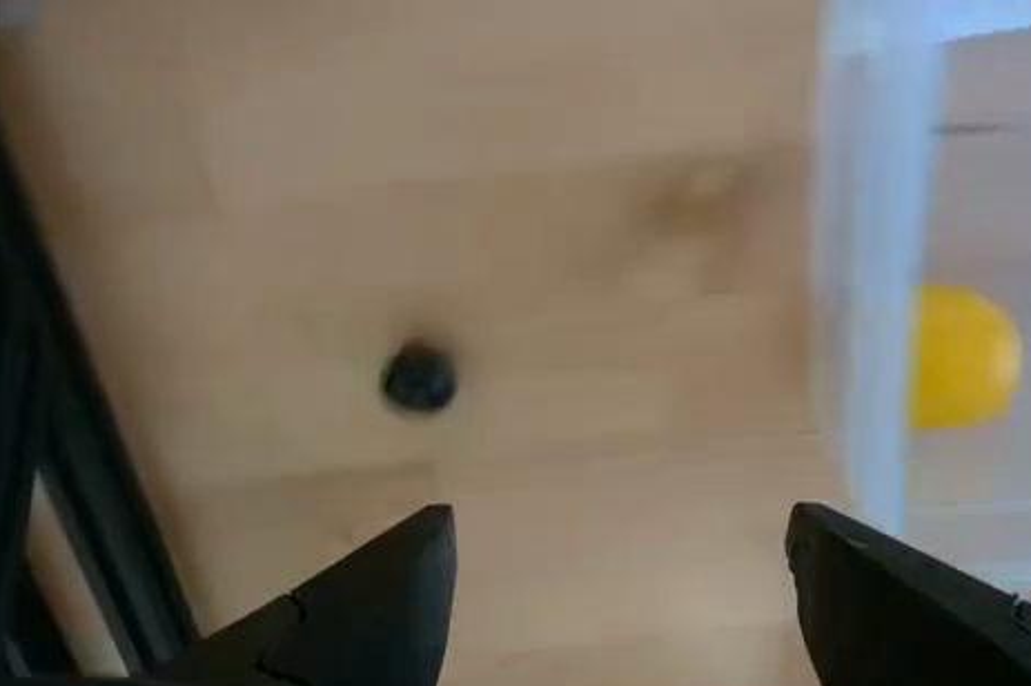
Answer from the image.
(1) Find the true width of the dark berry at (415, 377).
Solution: Roughly 2.5 cm.
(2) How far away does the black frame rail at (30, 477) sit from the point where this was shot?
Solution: Roughly 21.1 cm.
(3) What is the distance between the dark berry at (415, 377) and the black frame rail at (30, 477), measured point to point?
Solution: Roughly 11.6 cm.
